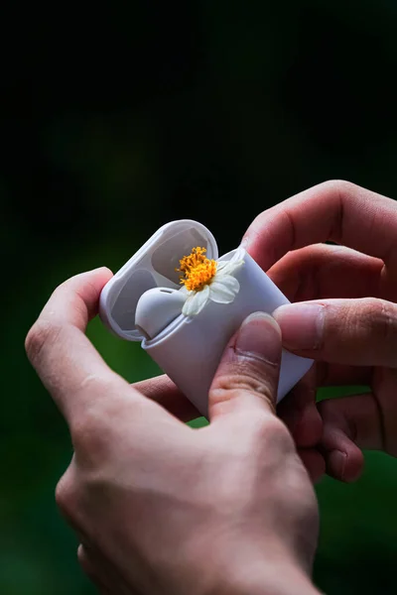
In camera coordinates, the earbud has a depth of 302 mm.
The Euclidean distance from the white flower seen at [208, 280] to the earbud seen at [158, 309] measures 19 mm.
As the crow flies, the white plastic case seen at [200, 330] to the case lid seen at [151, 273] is 38 mm.
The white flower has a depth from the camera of 310 mm.
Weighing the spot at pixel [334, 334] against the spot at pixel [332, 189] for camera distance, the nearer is the spot at pixel [334, 334].
